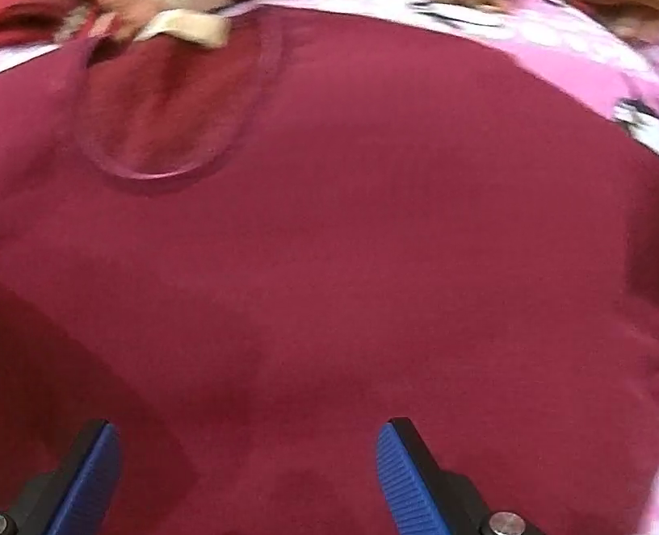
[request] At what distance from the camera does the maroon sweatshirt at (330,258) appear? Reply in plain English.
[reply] 17.2 cm or so.
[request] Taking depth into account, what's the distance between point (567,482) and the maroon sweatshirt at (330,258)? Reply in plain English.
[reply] approx 11.1 cm
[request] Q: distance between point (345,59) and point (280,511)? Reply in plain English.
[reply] 18.2 cm or so.
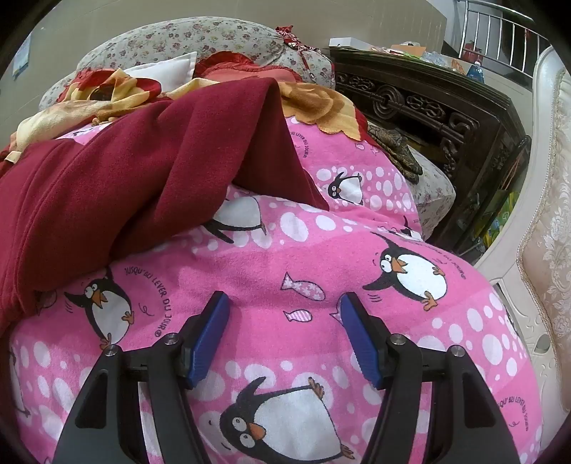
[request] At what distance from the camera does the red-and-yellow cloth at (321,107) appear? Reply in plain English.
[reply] 26.5 cm or so.
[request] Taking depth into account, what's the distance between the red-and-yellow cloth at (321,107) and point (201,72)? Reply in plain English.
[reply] approx 58.7 cm
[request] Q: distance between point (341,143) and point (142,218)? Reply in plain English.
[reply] 25.6 cm or so.
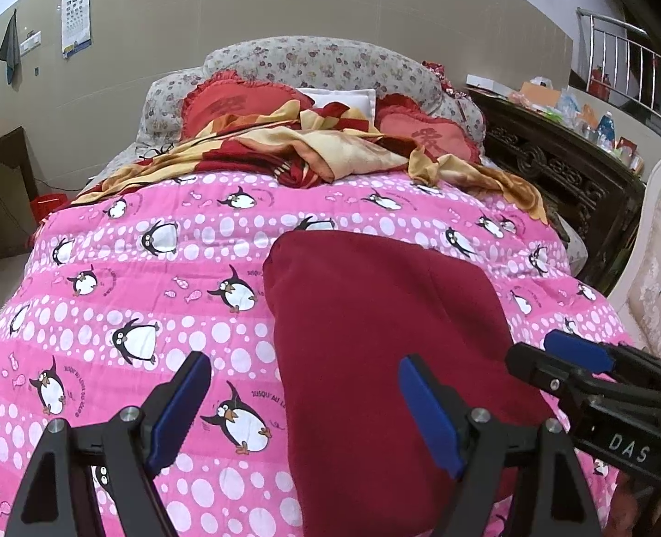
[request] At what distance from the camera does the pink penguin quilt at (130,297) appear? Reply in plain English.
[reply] 24.9 cm or so.
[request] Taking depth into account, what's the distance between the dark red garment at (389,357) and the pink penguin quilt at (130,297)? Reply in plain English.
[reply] approx 26.5 cm
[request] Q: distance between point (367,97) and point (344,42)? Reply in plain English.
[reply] 26.2 cm or so.
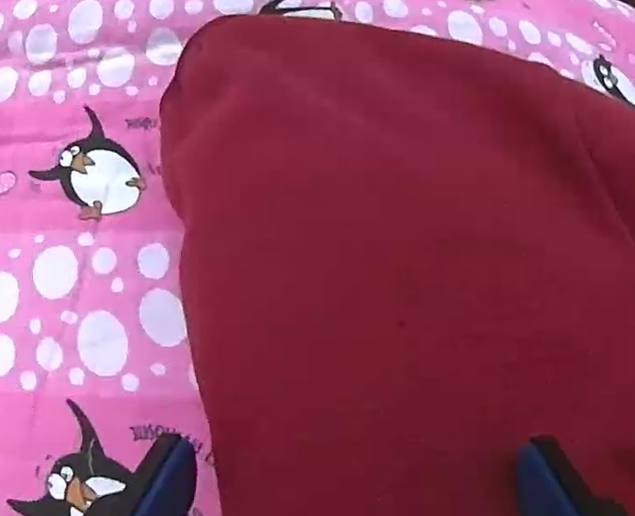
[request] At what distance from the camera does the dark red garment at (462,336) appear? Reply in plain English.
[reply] 11.5 cm or so.
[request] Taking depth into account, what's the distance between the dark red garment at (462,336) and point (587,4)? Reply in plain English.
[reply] approx 32.7 cm
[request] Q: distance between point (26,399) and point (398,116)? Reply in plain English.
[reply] 14.9 cm or so.
